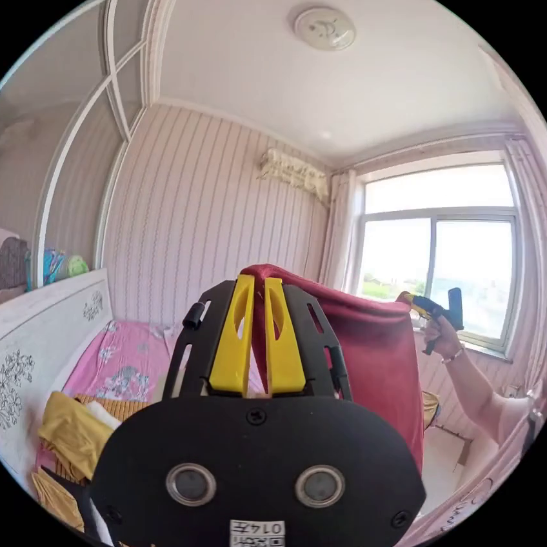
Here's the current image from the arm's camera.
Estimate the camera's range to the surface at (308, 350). 0.074 m
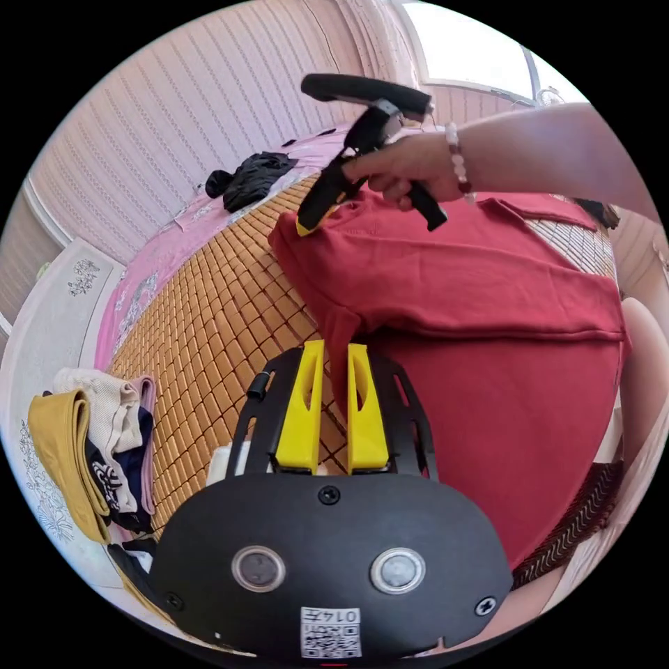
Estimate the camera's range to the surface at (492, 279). 0.198 m
